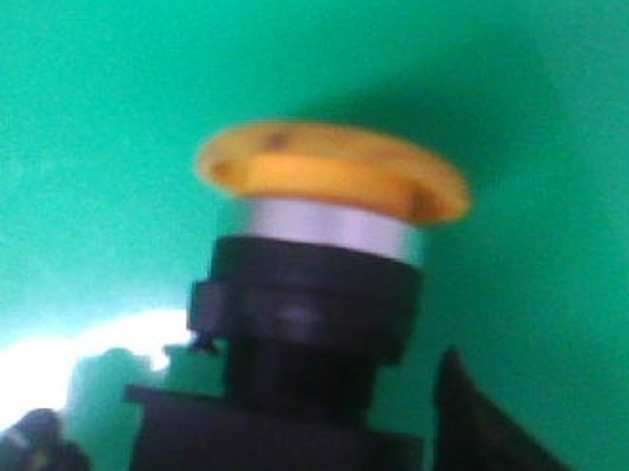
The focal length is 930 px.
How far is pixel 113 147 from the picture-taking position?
5.97 inches

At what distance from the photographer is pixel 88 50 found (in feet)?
0.496

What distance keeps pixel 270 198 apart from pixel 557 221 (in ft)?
0.196

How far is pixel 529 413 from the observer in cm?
15.6

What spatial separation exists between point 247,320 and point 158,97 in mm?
53

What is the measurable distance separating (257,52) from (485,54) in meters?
0.037

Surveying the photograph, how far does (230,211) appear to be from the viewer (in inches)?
4.83

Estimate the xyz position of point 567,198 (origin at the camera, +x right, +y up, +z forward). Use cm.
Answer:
(4.1, 0.6, 15.7)

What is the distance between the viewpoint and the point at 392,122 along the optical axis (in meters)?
0.155

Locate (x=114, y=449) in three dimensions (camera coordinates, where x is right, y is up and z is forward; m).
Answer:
(-0.032, -0.035, 0.150)

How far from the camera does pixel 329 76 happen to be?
6.07 inches

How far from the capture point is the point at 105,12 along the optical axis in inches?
5.96

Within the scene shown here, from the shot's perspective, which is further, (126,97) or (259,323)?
(126,97)

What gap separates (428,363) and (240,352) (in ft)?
0.152

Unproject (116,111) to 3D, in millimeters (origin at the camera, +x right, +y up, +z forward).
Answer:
(-33, 21, 152)

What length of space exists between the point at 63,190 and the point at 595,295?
0.290 ft

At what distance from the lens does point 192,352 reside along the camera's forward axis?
0.146 m

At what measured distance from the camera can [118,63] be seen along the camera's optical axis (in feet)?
0.497

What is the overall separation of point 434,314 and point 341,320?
0.144 ft

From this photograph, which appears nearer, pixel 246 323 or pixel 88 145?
pixel 246 323

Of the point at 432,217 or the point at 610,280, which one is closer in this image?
the point at 432,217
